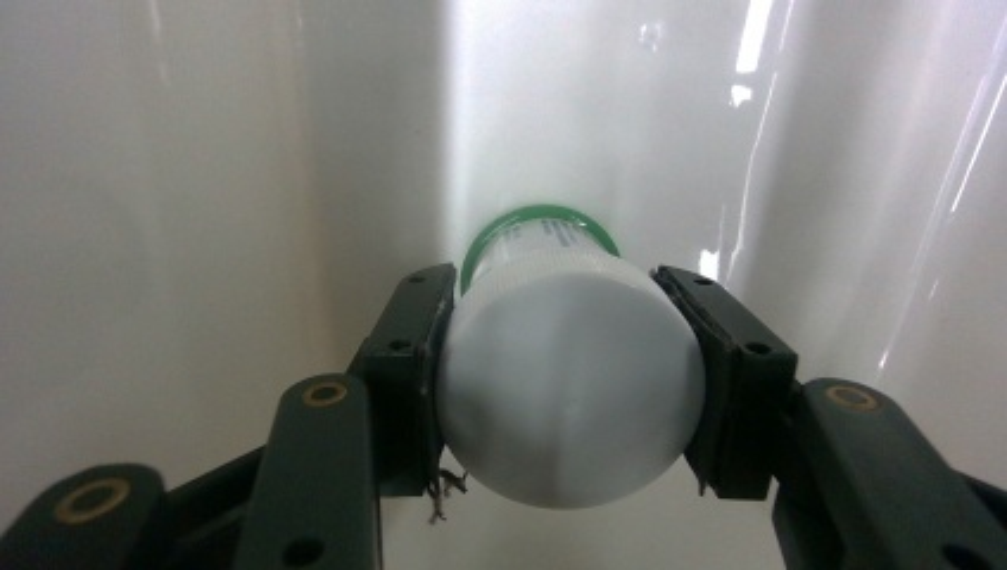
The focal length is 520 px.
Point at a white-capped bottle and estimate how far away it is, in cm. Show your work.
Pixel: (568, 397)
Edges: (460, 463), (647, 276)
Span in pixels = sqrt((647 - 460)^2 + (463 - 276)^2) = 264 px
Real span ≈ 4.0 cm
Depth = focal length * real span / span in pixels = 520 * 4.0 / 264 = 7.9 cm
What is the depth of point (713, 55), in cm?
11.1
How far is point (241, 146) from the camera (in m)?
0.119
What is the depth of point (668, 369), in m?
0.077
